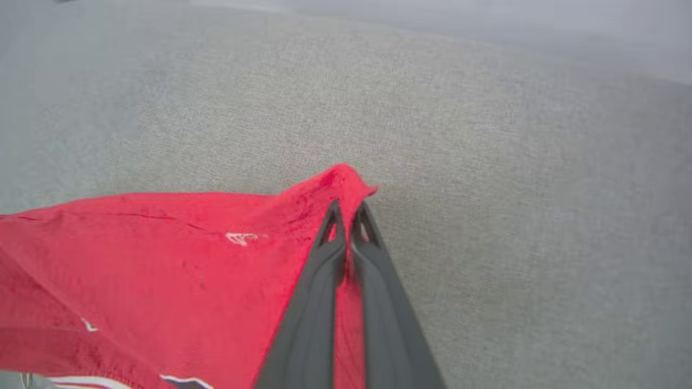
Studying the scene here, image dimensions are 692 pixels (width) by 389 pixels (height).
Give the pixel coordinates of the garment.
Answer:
(179, 259)

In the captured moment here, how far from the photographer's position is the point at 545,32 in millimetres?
390

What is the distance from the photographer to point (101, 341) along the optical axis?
200 millimetres

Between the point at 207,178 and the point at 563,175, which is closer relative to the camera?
the point at 563,175

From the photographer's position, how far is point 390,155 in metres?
0.243

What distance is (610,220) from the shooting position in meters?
0.208

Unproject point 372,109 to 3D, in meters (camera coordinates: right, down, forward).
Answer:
(0.027, -0.082, 0.260)

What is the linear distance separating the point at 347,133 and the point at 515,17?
353mm

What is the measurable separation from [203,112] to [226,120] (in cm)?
3.2

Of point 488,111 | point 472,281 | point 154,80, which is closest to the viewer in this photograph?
point 472,281

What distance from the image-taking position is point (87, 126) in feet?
1.017

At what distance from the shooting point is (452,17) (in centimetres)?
41.6

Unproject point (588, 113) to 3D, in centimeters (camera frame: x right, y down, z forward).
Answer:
(22.8, -7.4, 23.6)

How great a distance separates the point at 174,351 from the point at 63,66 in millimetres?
442

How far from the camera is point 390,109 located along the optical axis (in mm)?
257

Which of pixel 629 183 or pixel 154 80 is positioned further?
pixel 154 80

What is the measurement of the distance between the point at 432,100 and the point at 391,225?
130 millimetres

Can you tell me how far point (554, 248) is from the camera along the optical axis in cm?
20.7
